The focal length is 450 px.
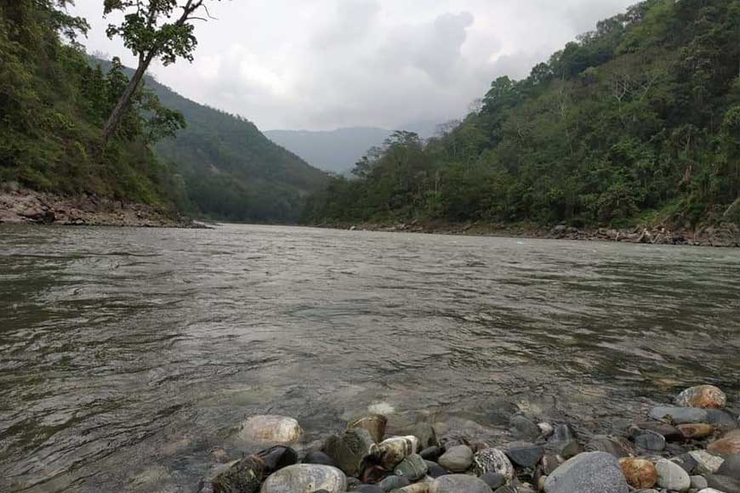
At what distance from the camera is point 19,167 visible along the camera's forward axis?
17312 millimetres

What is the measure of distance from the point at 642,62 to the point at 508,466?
79730 mm

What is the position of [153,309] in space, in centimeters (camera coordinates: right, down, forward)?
(-218, 64, 450)

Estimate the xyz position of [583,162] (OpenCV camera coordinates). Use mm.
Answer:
(26104, -10265, 54812)

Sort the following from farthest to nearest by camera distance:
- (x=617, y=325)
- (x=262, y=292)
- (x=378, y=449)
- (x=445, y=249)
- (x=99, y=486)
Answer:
(x=445, y=249)
(x=262, y=292)
(x=617, y=325)
(x=378, y=449)
(x=99, y=486)

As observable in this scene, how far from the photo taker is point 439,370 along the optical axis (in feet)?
11.0

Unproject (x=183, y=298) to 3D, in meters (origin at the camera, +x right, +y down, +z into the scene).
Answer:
(-2.15, 0.60, 5.16)

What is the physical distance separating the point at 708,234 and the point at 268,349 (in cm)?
3861

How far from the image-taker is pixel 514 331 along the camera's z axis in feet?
14.6

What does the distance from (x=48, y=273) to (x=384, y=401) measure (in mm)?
5592

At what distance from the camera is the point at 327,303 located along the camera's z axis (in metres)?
5.45

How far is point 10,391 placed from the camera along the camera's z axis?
242cm

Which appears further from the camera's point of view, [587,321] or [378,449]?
[587,321]

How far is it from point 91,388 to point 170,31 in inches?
805

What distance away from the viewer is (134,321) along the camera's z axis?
13.1 feet

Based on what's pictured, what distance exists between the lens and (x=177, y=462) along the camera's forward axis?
196 cm

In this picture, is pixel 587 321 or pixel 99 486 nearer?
pixel 99 486

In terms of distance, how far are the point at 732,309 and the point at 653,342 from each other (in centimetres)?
267

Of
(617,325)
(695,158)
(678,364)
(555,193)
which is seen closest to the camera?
(678,364)

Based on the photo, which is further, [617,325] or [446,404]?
[617,325]

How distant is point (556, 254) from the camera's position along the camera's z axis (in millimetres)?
17484

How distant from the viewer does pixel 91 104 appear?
27.6 meters

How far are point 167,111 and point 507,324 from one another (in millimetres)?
22701
